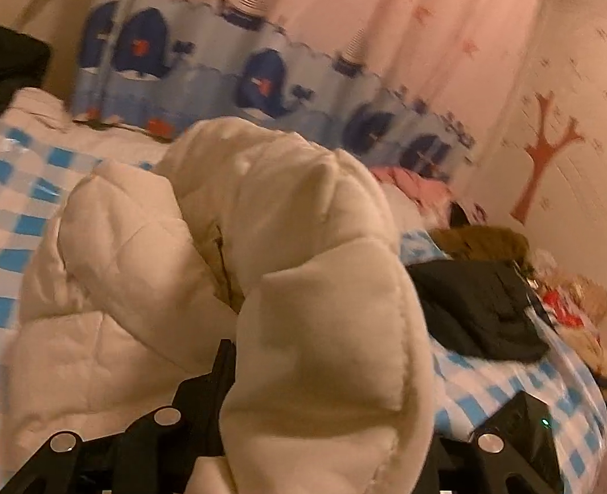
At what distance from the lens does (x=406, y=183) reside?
146.3 centimetres

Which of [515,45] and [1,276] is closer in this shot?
[1,276]

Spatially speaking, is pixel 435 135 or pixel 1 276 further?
pixel 435 135

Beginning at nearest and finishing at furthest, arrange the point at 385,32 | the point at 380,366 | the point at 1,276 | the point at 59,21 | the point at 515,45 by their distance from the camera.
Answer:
the point at 380,366, the point at 1,276, the point at 59,21, the point at 385,32, the point at 515,45

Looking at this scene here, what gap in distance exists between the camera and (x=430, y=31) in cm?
112.0

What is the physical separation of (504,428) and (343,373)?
222 millimetres

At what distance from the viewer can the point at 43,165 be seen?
0.562 m

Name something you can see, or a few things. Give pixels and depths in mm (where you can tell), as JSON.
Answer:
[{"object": "cream quilted puffer coat", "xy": [173, 255]}, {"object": "whale-print curtain", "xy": [252, 79], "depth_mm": 992}]

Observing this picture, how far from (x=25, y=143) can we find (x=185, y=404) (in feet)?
2.494

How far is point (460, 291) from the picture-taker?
0.736m

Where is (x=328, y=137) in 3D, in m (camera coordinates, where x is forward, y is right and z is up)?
(1.232, 0.094, 0.395)

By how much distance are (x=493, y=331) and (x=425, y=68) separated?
1.041 metres

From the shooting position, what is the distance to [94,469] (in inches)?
2.20

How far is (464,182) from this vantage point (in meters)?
1.671

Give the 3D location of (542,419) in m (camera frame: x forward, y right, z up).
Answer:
(0.178, 0.168, -0.113)

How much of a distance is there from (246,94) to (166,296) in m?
1.003

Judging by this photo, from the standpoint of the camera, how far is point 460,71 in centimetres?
128.0

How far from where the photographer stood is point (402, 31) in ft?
3.544
